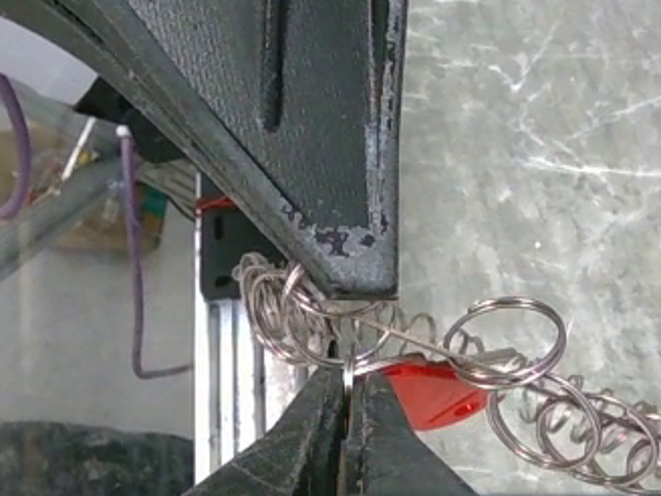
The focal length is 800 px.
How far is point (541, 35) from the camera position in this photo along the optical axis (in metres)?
0.447

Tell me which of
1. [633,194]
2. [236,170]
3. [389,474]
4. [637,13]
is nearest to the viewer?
[389,474]

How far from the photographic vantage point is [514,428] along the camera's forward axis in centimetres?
39.4

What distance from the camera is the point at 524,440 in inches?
15.33

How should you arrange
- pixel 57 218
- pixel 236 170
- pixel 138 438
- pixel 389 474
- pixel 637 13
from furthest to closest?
pixel 57 218 → pixel 138 438 → pixel 637 13 → pixel 236 170 → pixel 389 474

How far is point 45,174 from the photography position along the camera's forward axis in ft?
1.971

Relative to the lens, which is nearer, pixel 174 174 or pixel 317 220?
pixel 317 220

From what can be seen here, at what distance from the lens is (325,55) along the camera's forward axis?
15.1 cm

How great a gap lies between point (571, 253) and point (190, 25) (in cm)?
30.1

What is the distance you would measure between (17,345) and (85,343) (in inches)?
2.46

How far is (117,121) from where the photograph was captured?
411 millimetres

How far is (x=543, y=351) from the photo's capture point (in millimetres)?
396

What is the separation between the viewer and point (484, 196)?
0.435 meters

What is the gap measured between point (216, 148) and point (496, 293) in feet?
0.968

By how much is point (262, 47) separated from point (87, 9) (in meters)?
0.031

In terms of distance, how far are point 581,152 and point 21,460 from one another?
40.9cm

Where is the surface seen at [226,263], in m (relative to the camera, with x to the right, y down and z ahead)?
(-0.062, 0.010, 0.486)

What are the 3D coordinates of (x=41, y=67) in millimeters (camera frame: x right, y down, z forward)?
(-131, -82, 373)

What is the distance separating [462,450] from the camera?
0.399m

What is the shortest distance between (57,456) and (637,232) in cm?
38.6

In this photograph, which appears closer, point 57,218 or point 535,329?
point 535,329

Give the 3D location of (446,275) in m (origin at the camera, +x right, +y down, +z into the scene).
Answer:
(0.064, 0.015, 0.432)
